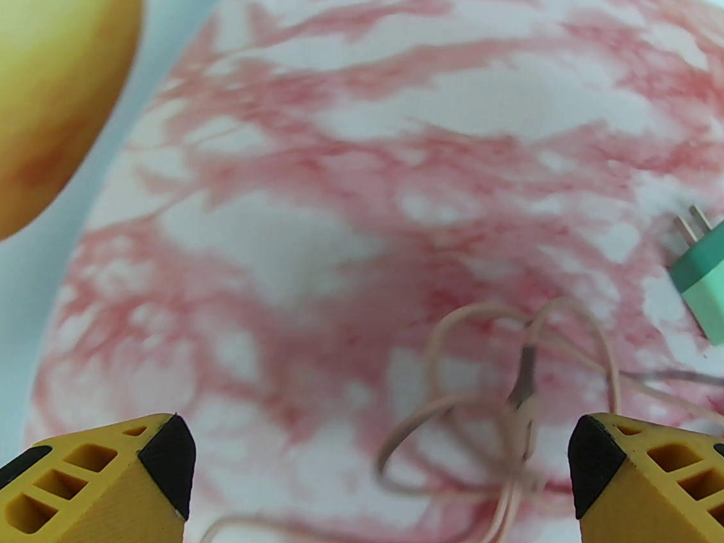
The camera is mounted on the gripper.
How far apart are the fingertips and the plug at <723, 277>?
15.2 cm

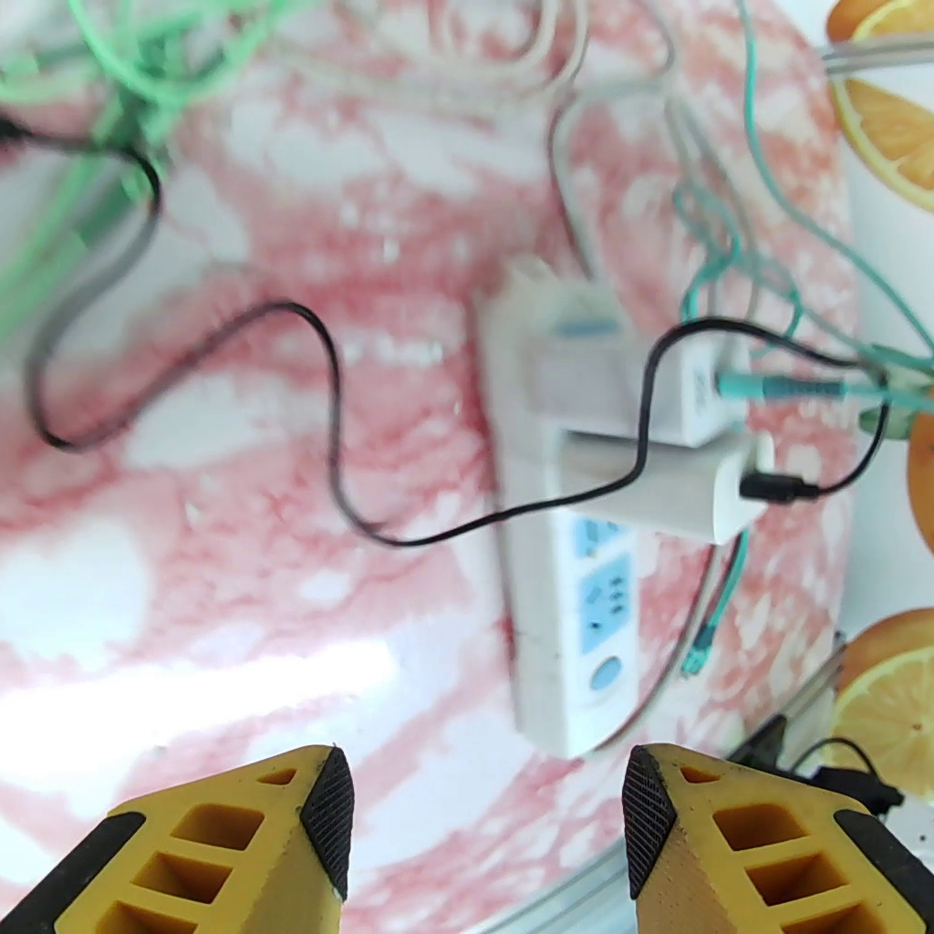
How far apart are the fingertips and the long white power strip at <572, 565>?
13.4 cm

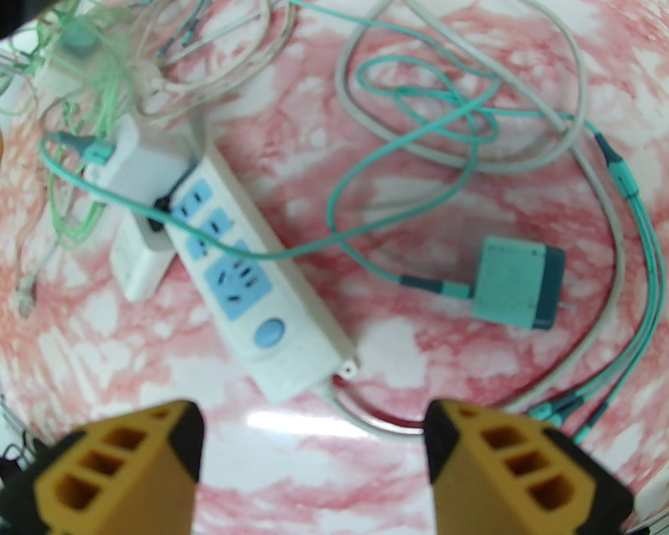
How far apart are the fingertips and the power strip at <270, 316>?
9.3 cm

